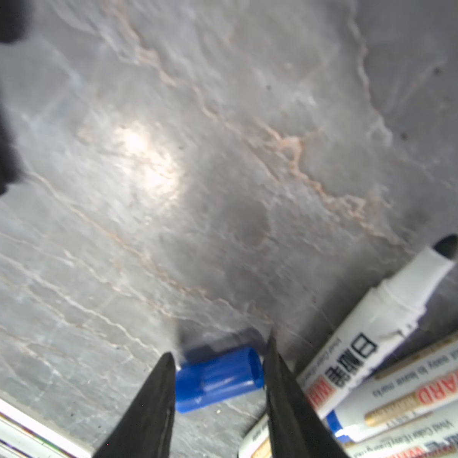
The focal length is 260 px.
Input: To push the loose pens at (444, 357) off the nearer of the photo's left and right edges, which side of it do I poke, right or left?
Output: Left.
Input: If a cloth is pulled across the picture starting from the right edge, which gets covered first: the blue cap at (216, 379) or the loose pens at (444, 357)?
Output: The loose pens.
